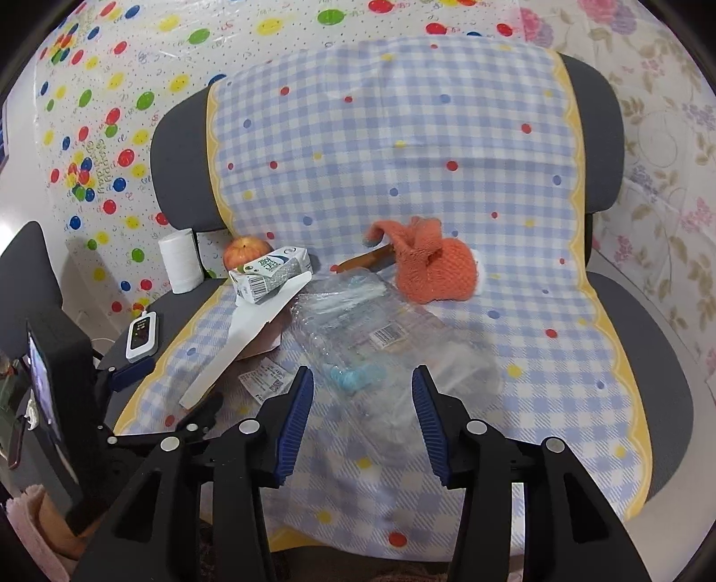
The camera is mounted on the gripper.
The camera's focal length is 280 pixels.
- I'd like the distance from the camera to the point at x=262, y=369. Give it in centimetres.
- 25.7cm
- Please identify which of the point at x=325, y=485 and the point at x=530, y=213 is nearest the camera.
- The point at x=325, y=485
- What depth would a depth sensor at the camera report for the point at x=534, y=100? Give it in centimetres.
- 24.0cm
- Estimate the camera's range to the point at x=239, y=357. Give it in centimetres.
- 27.2cm
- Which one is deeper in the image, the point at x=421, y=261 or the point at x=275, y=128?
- The point at x=275, y=128
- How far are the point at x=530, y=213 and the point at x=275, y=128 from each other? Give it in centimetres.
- 37.7cm
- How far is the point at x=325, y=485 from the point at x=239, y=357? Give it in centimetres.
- 16.1cm
